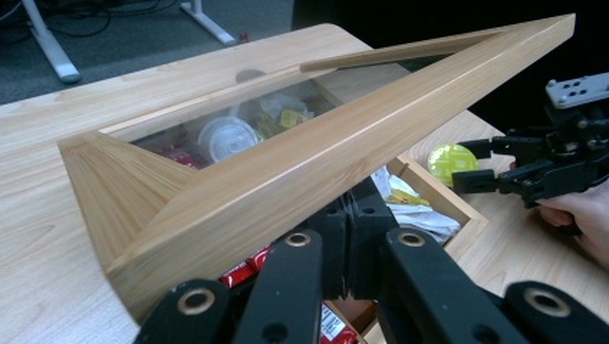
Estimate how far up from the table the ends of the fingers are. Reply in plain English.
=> The tool tip's height over the table is 17.2 cm.
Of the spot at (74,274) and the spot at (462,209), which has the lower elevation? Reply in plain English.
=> Of the spot at (74,274) and the spot at (462,209), the spot at (74,274) is lower.
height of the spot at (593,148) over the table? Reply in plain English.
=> Measured up from the table, the spot at (593,148) is at 11.4 cm.
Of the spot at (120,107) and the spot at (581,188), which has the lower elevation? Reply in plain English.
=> Of the spot at (120,107) and the spot at (581,188), the spot at (120,107) is lower.
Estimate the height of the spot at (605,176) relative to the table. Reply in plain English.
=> Measured up from the table, the spot at (605,176) is at 9.9 cm.
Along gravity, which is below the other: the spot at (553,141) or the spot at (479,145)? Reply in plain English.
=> The one that's lower is the spot at (479,145).
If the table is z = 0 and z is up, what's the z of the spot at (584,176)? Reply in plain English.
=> Relative to the table, the height of the spot at (584,176) is 9.4 cm.
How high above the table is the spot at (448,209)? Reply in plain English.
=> The spot at (448,209) is 6.7 cm above the table.
